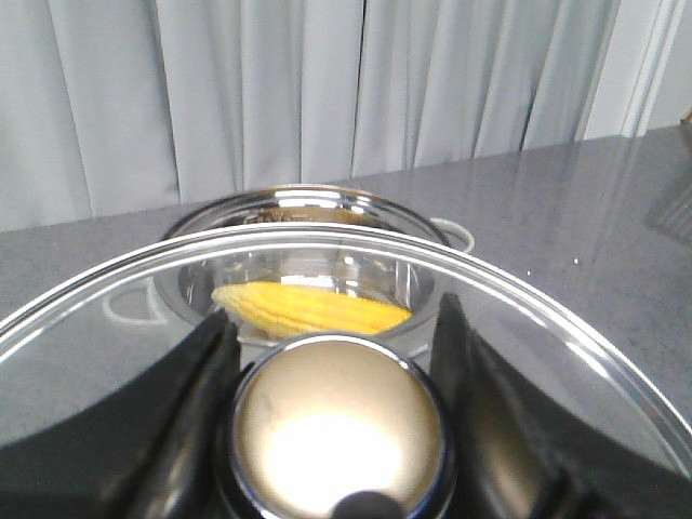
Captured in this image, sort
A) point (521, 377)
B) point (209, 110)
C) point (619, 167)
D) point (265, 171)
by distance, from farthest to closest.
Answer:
1. point (619, 167)
2. point (265, 171)
3. point (209, 110)
4. point (521, 377)

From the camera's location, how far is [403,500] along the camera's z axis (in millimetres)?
86

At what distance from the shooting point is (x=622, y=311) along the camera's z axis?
0.597m

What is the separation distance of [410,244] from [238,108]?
1.971 feet

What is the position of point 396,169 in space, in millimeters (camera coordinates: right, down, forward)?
(87, -117, 937)

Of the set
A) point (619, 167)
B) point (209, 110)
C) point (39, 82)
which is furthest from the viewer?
point (619, 167)

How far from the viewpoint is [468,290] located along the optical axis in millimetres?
204

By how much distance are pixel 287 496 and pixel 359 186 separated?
79.1cm

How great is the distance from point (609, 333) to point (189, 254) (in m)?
0.503

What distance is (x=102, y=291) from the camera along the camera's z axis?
0.174 metres

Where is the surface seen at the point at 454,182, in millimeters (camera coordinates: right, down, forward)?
(183, -91, 900)

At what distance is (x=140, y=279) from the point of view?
186 mm

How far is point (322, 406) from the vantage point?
97 mm

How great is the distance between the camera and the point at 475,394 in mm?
97

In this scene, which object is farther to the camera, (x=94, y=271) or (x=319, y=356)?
(x=94, y=271)

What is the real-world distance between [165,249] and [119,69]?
542 mm

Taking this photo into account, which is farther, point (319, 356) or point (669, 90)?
point (669, 90)

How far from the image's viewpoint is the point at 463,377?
103mm

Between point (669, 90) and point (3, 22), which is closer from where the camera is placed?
point (3, 22)

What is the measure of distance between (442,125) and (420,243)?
0.770m

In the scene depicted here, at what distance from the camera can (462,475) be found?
9.6 cm

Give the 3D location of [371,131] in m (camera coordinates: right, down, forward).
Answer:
(0.040, -0.171, 0.871)

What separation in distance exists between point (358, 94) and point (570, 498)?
0.807m
